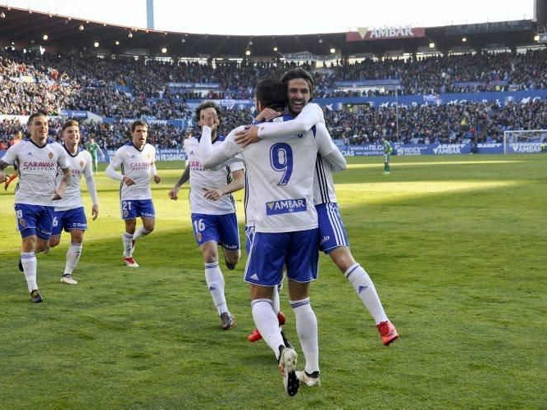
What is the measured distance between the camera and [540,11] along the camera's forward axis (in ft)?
240

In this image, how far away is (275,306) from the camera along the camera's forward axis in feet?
23.0

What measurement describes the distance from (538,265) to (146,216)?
20.4 ft

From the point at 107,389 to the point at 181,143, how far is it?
64578 mm

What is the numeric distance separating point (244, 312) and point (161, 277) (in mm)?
2602

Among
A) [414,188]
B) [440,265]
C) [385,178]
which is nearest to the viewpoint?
[440,265]

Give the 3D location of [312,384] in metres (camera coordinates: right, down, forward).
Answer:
(0.30, 1.35, 5.41)

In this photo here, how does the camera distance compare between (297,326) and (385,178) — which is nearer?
(297,326)

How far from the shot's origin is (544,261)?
11.0 metres

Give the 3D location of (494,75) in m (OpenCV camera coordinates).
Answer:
(24.18, -14.16, 79.14)

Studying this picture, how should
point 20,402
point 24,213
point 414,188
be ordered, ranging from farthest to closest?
point 414,188
point 24,213
point 20,402

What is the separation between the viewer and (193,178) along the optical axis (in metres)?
8.63

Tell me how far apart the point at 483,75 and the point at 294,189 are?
7929 centimetres

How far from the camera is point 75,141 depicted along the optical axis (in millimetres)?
11078

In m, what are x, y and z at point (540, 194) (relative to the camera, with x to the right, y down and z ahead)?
(8.29, -0.32, 22.41)

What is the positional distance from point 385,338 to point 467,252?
7.28m

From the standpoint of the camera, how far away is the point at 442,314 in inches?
306

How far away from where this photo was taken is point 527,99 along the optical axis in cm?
7221

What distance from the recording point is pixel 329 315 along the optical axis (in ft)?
25.7

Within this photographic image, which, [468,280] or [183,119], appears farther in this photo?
[183,119]

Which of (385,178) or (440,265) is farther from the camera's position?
(385,178)

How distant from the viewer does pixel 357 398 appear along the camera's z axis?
16.8 ft

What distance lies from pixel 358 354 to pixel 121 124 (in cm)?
6495
